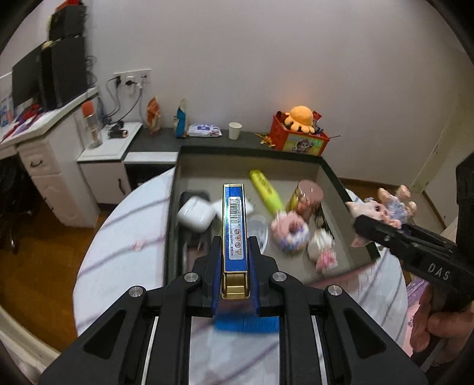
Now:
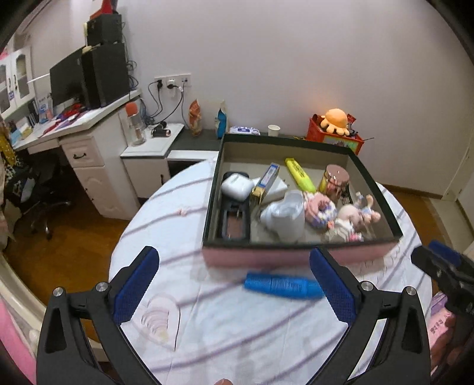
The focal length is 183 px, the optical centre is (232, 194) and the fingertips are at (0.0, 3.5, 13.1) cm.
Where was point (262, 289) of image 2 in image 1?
[234, 330]
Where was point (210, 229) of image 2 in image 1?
[169, 269]
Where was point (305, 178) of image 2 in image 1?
[273, 195]
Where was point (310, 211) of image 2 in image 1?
[279, 232]
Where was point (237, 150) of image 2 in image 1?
[196, 163]
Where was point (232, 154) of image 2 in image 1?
[190, 167]
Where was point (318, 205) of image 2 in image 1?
[288, 227]
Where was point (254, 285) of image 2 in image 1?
[225, 327]
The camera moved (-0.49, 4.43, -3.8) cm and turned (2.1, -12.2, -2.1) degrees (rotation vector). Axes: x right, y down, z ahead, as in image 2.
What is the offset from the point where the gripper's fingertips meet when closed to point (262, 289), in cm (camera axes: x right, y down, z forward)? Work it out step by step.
Same point in image 1: (234, 330)
Lens distortion: too large to triangulate
Depth by eye ~ 18.6 cm
Right of the camera ~ 3.4 cm
Down from the camera ~ 10.8 cm
From the fingertips = (right, down, depth) - fingertips = (3.4, 10.8, 18.6) - (0.0, 3.5, 13.1) = (3.4, 7.3, 5.5) cm
Between the fingers? no
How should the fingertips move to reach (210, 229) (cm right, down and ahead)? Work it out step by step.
Same point in image 1: (169, 269)
Lens distortion: too large to triangulate
Depth by eye ~ 20.6 cm
Right of the camera = (x - centre x) * depth / focal length = (210 - 232) * 20.6 / 183 = -2.5 cm
Down from the camera = (y - centre y) * depth / focal length = (229 - 194) * 20.6 / 183 = 3.9 cm
From the fingertips = (right, down, depth) - fingertips = (-2.5, 3.9, 20.6) - (0.0, 3.5, 13.1) = (-2.5, 0.4, 7.5) cm
Between the fingers? no
